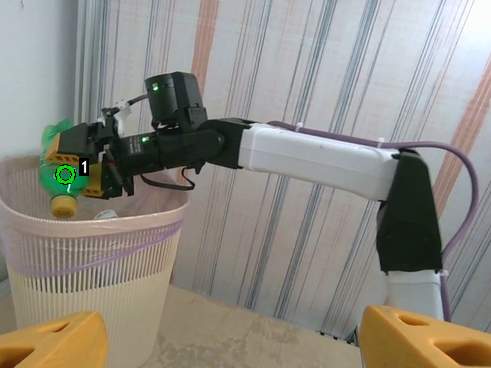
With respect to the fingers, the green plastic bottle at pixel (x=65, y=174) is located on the left.
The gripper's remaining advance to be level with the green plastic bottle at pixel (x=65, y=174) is 0.33 m.
